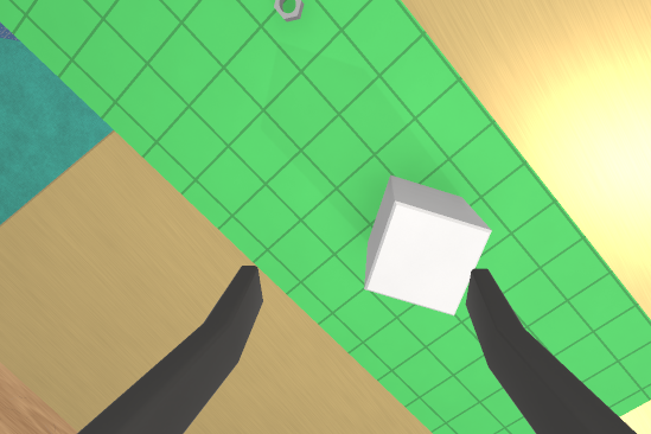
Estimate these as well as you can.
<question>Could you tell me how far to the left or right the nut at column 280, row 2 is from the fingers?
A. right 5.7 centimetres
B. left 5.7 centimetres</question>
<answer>B. left 5.7 centimetres</answer>
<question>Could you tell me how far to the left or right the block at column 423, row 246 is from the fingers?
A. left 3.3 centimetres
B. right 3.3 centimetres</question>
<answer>B. right 3.3 centimetres</answer>
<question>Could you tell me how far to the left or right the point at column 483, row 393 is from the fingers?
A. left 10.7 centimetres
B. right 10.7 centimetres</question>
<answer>B. right 10.7 centimetres</answer>
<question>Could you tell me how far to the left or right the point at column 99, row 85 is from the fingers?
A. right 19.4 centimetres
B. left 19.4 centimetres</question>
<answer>B. left 19.4 centimetres</answer>
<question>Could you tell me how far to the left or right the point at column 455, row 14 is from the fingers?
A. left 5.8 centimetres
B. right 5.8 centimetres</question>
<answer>B. right 5.8 centimetres</answer>
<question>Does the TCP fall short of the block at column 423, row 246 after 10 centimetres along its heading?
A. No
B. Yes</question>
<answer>A. No</answer>
